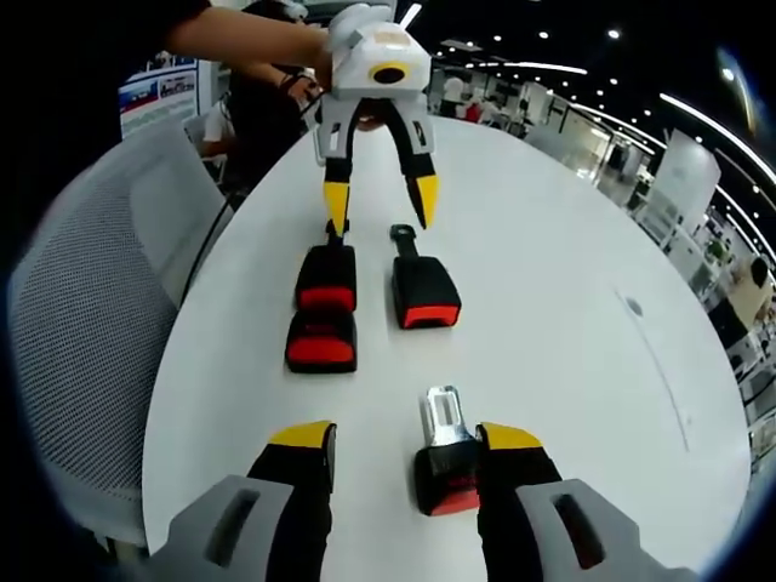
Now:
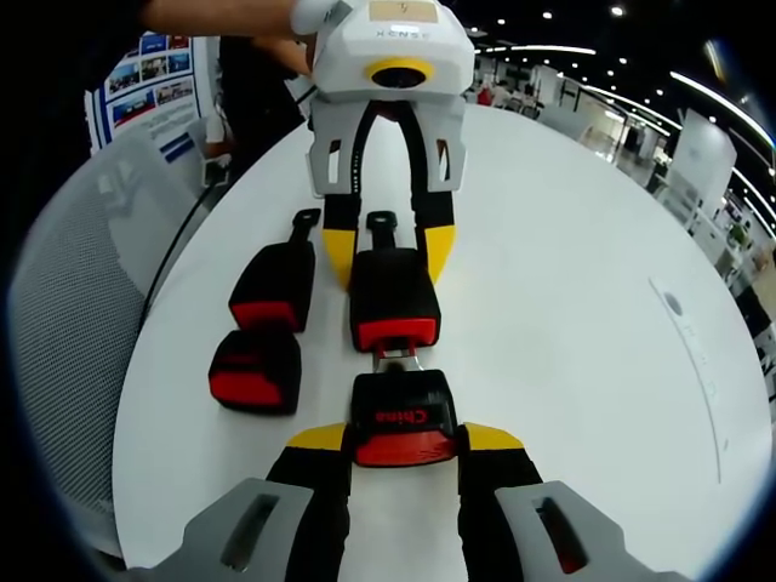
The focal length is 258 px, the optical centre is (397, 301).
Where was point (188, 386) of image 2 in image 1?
[246, 359]
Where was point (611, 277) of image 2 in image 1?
[580, 282]
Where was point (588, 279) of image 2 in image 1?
[561, 283]
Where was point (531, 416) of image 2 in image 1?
[521, 374]
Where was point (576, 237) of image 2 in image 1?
[553, 250]
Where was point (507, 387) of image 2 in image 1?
[502, 354]
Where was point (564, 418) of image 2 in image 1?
[544, 378]
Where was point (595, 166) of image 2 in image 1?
[576, 186]
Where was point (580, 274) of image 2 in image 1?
[554, 279]
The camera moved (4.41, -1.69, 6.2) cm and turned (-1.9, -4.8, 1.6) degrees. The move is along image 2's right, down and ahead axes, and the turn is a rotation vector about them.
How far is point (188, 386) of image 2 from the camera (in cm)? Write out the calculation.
Match in image 1: (246, 359)
Lens distortion: too large to triangulate
Estimated depth ~ 13.5 cm
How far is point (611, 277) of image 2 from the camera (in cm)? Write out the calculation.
Match in image 1: (580, 282)
Lens distortion: too large to triangulate
Estimated depth ~ 22.2 cm
